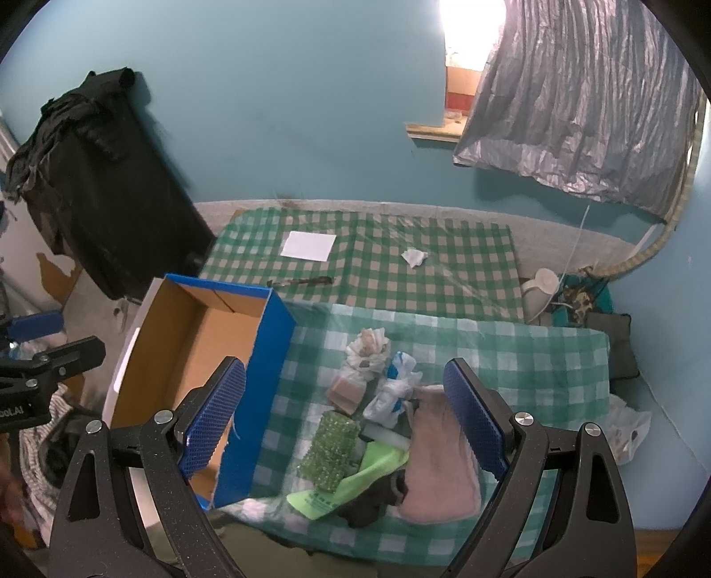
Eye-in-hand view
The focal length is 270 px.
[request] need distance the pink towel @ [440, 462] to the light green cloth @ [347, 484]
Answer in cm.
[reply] 12.3 centimeters
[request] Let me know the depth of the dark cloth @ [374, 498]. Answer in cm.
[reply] 26.8 centimeters
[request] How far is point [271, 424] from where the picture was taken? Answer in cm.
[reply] 36.8 centimeters
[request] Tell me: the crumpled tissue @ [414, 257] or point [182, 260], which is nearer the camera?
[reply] the crumpled tissue @ [414, 257]
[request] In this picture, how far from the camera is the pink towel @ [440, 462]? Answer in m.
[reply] 0.273 meters
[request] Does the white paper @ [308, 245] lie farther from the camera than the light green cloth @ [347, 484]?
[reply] yep
